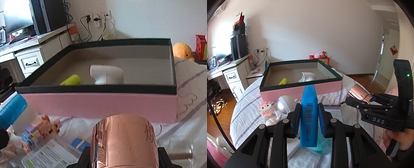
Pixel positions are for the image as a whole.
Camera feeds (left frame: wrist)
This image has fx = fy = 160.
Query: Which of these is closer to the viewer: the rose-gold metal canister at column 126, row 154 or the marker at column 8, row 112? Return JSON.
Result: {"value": "rose-gold metal canister"}
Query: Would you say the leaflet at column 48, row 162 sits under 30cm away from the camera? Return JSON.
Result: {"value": true}
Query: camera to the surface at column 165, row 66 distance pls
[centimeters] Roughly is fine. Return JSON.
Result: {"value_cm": 35}
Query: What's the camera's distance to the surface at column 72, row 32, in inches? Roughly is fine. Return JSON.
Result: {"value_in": 56}
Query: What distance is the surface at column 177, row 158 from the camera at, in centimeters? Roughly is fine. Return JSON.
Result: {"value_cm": 15}
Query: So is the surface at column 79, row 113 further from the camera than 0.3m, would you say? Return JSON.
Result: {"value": false}
